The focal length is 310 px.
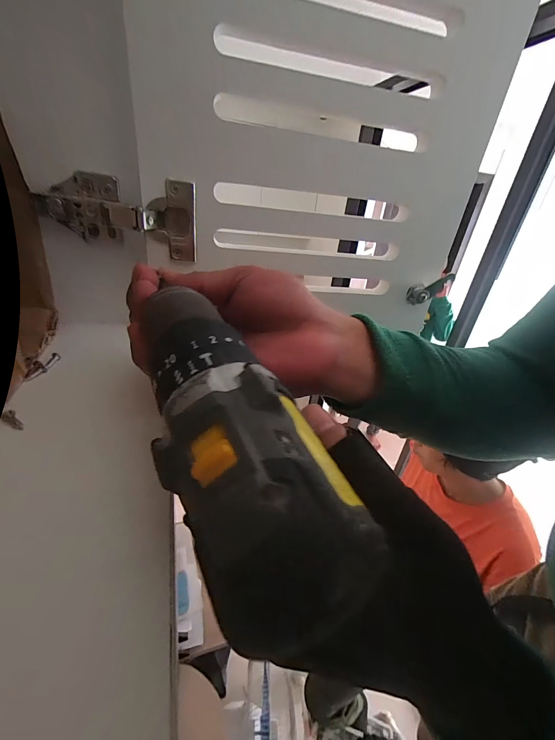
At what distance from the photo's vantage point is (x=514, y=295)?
3.325 ft

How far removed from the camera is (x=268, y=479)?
0.085 meters

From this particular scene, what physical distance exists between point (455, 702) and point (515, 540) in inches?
26.86

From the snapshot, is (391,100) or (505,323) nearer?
(391,100)

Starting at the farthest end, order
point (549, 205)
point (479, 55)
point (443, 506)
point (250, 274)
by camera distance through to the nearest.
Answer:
point (549, 205) > point (443, 506) > point (479, 55) > point (250, 274)

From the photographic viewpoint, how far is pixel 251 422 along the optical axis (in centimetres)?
9.8

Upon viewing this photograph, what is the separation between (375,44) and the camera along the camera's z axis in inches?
8.86

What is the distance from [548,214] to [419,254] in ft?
3.029

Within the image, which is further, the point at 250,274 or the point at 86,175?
the point at 86,175

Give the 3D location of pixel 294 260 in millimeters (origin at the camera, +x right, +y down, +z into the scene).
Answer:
(16, -106, 296)

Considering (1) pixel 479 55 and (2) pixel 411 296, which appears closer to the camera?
(1) pixel 479 55

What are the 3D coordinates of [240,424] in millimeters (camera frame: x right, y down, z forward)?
(-11, 17, 96)

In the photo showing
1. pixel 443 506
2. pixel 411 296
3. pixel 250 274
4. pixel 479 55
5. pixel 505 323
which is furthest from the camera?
pixel 505 323

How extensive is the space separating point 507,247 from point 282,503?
1218 millimetres

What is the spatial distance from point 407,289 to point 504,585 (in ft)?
1.612

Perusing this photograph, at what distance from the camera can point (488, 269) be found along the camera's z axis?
3.316 feet

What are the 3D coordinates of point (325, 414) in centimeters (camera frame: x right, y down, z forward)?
(2.3, 2.1, 14.9)

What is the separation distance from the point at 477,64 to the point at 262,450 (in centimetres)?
33.3

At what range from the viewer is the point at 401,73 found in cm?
23.9

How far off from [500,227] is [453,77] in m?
0.924

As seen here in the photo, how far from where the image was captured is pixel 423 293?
0.324m

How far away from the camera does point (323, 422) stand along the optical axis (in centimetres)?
14.4

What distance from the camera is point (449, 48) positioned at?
0.753 ft
